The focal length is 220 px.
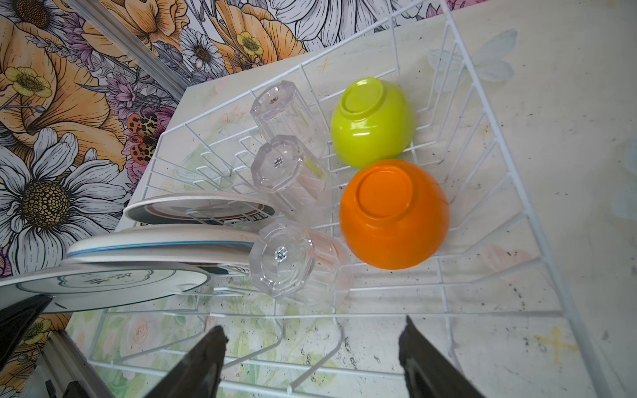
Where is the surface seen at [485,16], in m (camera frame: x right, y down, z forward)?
(0.249, -0.263, 0.322)

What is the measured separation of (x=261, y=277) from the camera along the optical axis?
0.642 ft

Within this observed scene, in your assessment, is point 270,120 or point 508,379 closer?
point 508,379

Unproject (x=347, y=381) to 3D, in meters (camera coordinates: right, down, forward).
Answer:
(0.038, 0.173, 0.241)

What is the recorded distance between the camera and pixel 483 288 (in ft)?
0.709

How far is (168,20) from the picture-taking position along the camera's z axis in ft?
1.788

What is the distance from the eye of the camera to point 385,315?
0.245 metres

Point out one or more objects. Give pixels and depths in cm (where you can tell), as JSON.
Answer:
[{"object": "upside-down orange plastic bowl", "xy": [392, 213], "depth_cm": 20.0}, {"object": "white wire-grid dish rack", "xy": [490, 272]}]

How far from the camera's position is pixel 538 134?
0.240 m

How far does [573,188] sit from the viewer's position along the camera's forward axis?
0.685ft

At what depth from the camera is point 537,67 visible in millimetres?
266

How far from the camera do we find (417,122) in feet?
1.018

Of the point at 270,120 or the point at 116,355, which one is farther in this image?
the point at 116,355

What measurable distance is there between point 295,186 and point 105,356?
52.3cm

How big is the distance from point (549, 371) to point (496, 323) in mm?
41

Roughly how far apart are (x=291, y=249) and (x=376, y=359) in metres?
0.148

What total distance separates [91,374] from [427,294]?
63.4 centimetres

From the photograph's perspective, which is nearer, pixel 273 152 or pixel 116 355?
pixel 273 152
